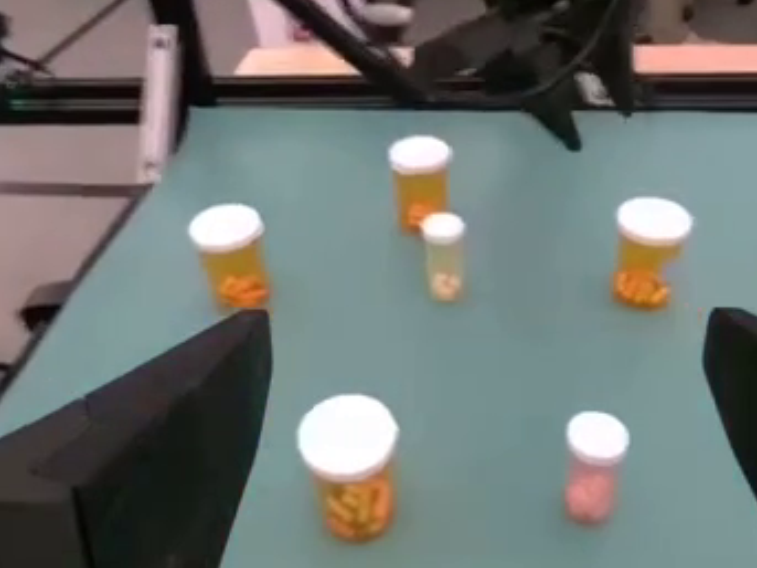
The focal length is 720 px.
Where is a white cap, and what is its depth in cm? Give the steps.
Location: (349, 429)
Endpoints: (299, 437), (396, 437)
Span in pixels = 396 - 299 = 97 px
True span ≈ 4.6 cm
Depth = focal length · true span / span in pixels = 720 · 4.6 / 97 = 34.1 cm
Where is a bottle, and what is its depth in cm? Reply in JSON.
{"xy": [442, 228], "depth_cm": 47.2}
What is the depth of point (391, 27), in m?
2.802
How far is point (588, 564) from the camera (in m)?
0.345
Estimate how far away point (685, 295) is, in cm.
48.8
